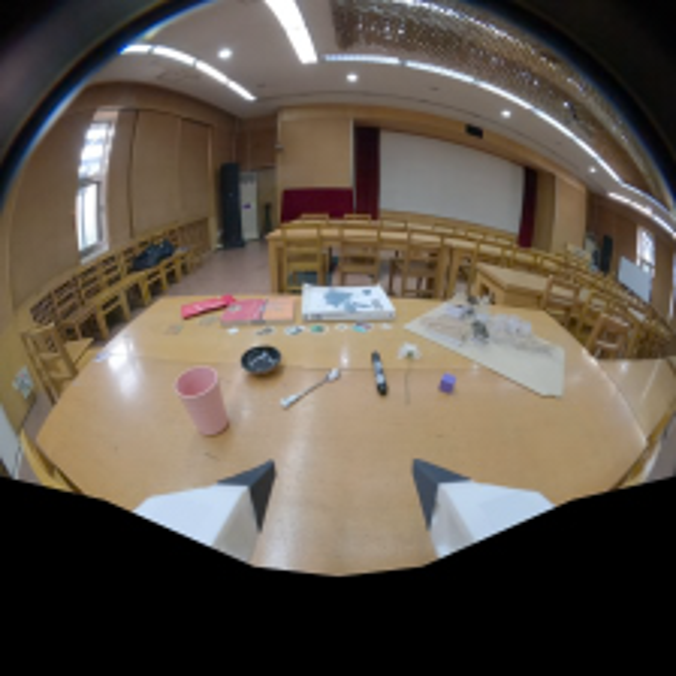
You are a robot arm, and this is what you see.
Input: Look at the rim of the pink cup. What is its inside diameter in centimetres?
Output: about 7 cm
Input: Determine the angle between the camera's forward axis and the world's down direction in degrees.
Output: about 59°
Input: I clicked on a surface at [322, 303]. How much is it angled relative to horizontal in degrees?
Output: about 2°
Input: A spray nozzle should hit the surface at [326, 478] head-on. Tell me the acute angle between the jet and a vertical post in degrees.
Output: about 0°
